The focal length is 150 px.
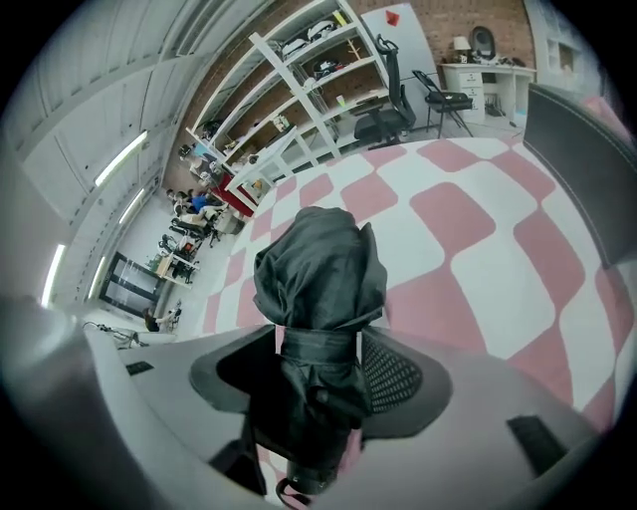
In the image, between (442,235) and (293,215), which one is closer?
(442,235)

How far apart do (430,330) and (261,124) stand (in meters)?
2.849

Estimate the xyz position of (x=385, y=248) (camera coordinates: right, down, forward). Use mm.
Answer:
(72, -6, 152)

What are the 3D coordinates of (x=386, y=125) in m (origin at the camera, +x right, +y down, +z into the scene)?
(0.594, -1.127, 1.007)

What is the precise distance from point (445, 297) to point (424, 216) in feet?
0.290

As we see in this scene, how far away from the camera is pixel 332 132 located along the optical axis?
2023 mm

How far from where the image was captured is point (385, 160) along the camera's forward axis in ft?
0.711

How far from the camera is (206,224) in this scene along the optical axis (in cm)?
306.4

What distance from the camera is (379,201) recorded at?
0.186 metres

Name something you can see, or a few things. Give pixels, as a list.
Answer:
- umbrella [318, 270]

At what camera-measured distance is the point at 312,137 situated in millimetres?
2466

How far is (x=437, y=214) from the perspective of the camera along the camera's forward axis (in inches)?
5.33

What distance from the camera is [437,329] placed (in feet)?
0.311

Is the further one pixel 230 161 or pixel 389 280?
pixel 230 161

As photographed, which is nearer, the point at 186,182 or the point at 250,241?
the point at 250,241

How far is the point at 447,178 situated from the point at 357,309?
19.8 centimetres

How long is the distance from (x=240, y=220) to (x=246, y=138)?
1584mm

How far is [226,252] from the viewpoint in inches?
111.58
